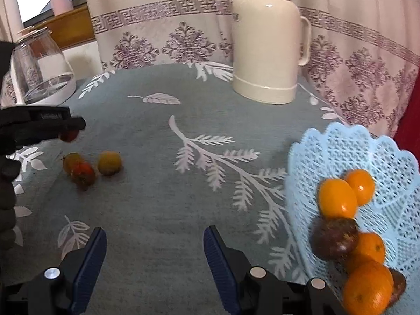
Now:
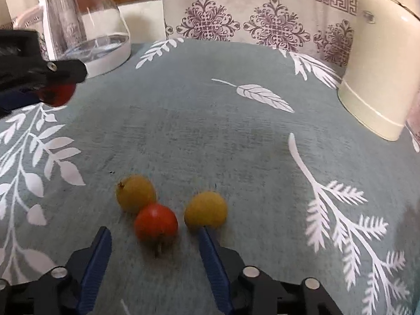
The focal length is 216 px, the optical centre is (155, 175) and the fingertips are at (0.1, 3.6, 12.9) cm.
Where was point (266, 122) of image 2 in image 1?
[157, 113]
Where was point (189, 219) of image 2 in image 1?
[99, 167]
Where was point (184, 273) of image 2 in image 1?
[98, 195]
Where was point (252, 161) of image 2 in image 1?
[141, 136]
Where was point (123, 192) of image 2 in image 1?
[65, 161]
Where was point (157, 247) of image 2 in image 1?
[82, 182]
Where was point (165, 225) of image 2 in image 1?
[84, 169]
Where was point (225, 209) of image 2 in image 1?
[119, 159]
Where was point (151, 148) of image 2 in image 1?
[83, 143]
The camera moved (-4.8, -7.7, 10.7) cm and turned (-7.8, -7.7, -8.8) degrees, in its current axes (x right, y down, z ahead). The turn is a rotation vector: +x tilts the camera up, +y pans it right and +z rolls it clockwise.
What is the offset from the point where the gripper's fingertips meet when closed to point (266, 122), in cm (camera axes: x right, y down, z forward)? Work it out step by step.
Same point in image 1: (157, 113)
Lens distortion: too large to triangulate
Estimated depth ≈ 18.8 cm
Right of the camera ≈ 11.0 cm
Down from the camera ≈ -5.2 cm
From the fingertips = (right, down, depth) - fingertips = (11.0, -5.2, 18.8) - (0.1, 3.6, 12.9) = (10.9, -8.8, 5.9) cm
Would closing now pinch that exact spot? no
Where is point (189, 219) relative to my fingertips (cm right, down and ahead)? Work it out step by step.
Same point in image 1: (99, 167)
Lens distortion: small
Corrected for the turn = (99, 167) rotated by (7.8, 7.7, 8.8) degrees = (132, 132)
Disparity in y = 132 - 219 = -87 px
Pixels from centre = 132 - 175 = -43 px
Depth = (focal length · move down - pixels from centre · move ahead) / disparity = (216 · (-7.7) - (-43) · 10.7) / (-87) = (-1663.2 - (-460.1)) / (-87) = -1203.1 / (-87) = 13.8 cm
Right of the camera = (x - centre x) · depth / focal length = (189 - 155) · 13.8 / 216 = 2.2 cm
Down from the camera = (y - centre y) · depth / focal length = (219 - 175) · 13.8 / 216 = 2.8 cm
From the fingertips = (right, down, depth) - fingertips = (2.2, 2.8, 13.8) - (0.1, 3.6, 12.9) = (2.1, -0.8, 0.9) cm
Would closing now pinch that exact spot? maybe
